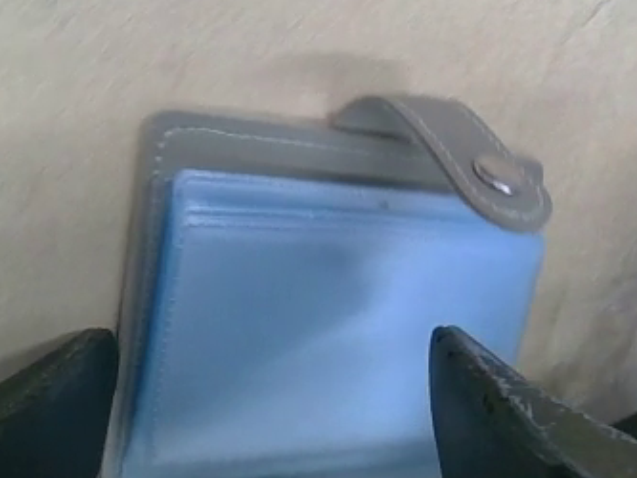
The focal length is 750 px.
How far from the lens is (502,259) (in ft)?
0.585

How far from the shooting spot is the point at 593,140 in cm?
20.2

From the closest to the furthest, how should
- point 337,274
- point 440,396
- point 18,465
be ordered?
point 18,465 < point 440,396 < point 337,274

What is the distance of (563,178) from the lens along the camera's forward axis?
200 millimetres

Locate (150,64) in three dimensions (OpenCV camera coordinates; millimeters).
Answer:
(-32, -33, 139)

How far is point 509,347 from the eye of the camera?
0.628ft

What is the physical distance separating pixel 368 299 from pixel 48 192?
7.0 cm

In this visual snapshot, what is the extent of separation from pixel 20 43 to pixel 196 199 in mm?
41

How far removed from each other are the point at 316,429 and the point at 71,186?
75 mm

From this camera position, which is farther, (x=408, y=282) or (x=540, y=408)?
(x=408, y=282)

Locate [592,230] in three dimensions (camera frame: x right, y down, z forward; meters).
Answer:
(0.078, -0.002, 0.211)

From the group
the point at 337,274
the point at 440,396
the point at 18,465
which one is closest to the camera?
the point at 18,465

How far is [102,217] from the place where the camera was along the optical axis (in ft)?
0.468

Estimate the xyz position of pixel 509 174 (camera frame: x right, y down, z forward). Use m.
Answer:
(0.041, -0.014, 0.161)

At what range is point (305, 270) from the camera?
0.502 ft

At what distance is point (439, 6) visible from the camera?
0.166m

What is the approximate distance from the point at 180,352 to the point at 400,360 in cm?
5.4

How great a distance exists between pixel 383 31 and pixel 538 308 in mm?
94

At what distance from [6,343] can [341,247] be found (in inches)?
2.68

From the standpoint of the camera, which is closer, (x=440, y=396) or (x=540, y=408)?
(x=540, y=408)

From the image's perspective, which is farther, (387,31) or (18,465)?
(387,31)

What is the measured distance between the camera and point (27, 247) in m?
0.137

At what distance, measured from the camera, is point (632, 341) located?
0.235 metres
